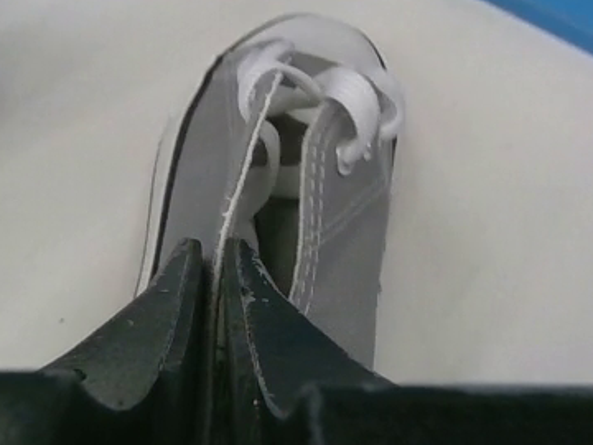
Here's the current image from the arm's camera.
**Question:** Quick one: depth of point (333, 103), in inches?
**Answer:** About 6.7 inches.

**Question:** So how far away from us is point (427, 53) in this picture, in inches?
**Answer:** About 12.9 inches.

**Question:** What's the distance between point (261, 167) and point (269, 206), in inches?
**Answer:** About 0.4 inches.

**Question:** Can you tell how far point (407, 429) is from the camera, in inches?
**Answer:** About 1.3 inches.

